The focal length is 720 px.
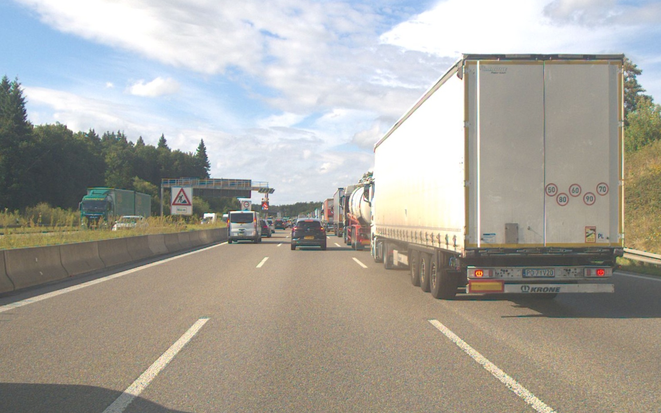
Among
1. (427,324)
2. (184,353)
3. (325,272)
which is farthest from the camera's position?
(325,272)

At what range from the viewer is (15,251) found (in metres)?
16.0

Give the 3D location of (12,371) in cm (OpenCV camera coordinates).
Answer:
(-318, 157, 712)

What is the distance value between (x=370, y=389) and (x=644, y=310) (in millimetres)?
7530

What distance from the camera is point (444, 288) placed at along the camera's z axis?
1146 cm

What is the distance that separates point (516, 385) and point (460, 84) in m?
5.86

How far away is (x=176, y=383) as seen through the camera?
6.70 meters

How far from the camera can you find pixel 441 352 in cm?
832

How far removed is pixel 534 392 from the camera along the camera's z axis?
20.8 ft

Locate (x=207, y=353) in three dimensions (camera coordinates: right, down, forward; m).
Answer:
(-1.42, 1.61, 8.20)

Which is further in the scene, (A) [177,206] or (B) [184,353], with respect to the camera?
(A) [177,206]

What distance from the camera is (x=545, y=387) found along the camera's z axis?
664 cm

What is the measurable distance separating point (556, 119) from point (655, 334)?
3450 millimetres

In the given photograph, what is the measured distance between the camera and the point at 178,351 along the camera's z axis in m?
8.37

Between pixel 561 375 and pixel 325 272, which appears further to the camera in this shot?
pixel 325 272

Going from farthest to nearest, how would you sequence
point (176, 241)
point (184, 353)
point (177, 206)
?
1. point (177, 206)
2. point (176, 241)
3. point (184, 353)

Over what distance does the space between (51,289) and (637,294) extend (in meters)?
12.5

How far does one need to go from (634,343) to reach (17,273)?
12.8 metres

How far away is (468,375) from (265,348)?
101 inches

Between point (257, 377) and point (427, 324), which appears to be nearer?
point (257, 377)

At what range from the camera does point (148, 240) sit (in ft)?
96.3

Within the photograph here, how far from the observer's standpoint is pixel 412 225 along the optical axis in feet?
54.4

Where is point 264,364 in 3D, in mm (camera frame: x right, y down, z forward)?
(-704, 1604, 7606)
